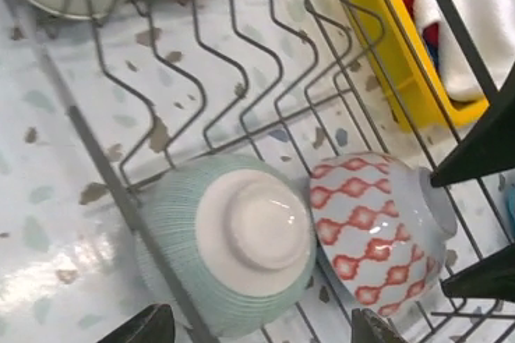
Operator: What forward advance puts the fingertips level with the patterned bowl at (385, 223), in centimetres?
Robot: Roughly 13.5 cm.
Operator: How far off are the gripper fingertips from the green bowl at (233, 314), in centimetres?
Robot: 15.1 cm.
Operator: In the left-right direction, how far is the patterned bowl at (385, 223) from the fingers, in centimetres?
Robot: Roughly 6.5 cm right for the patterned bowl at (385, 223).
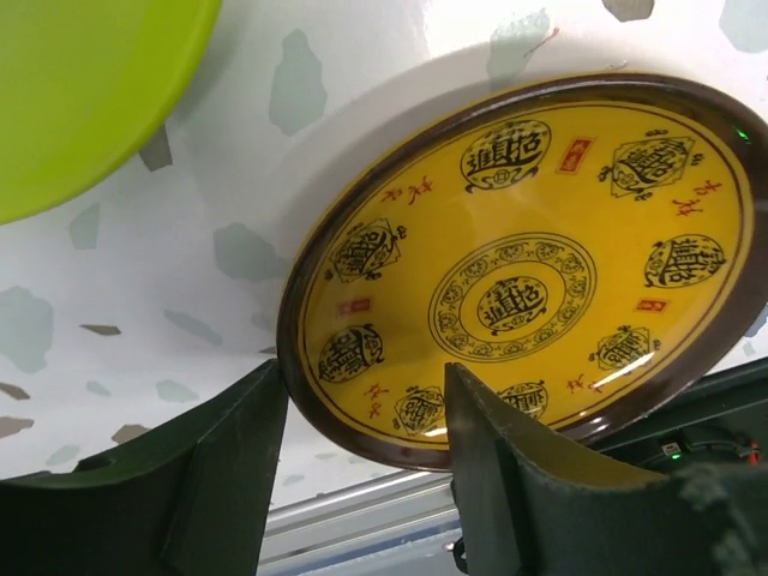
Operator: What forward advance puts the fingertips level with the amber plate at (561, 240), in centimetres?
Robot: Roughly 2.1 cm.
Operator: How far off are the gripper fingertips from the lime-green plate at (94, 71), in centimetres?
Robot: 10.2 cm.
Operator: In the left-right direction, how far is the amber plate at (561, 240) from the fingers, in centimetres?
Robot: Roughly 5.8 cm right for the amber plate at (561, 240).
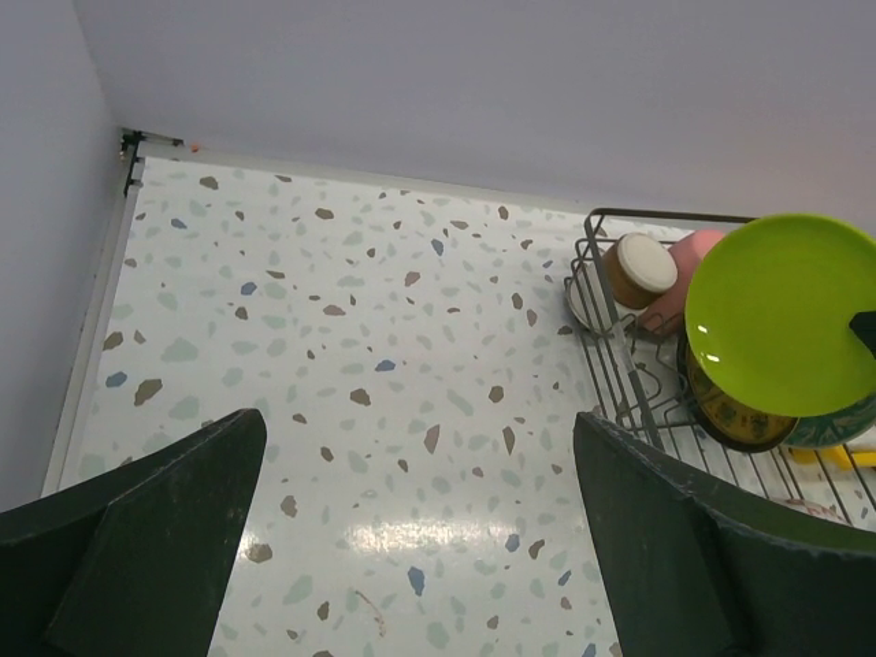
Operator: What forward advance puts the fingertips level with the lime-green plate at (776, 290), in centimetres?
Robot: Roughly 21.7 cm.
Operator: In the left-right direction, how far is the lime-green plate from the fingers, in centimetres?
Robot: Roughly 26.7 cm right for the lime-green plate.
